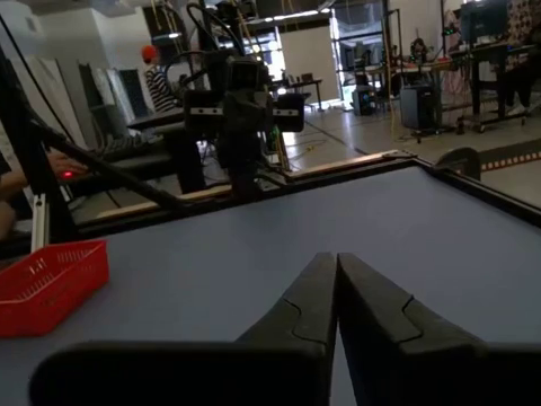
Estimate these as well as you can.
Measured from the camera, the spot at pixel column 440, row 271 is 399 mm away.
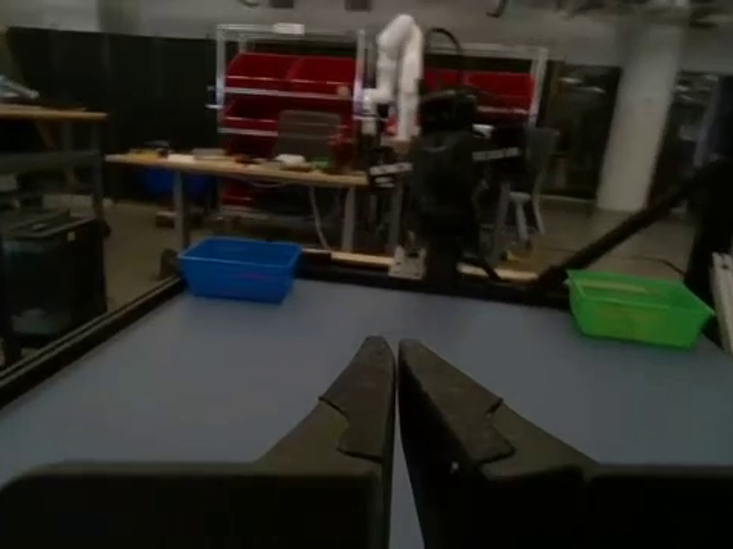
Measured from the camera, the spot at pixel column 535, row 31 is 4328 mm away.
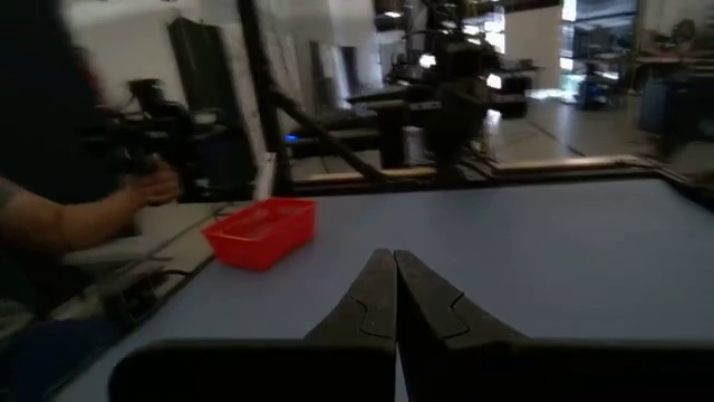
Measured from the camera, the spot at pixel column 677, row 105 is 3458 mm away.
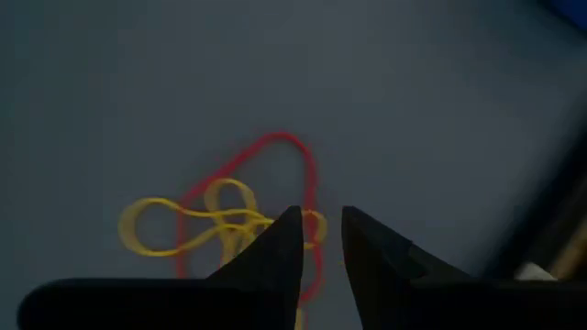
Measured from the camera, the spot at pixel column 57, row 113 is 162 mm away.
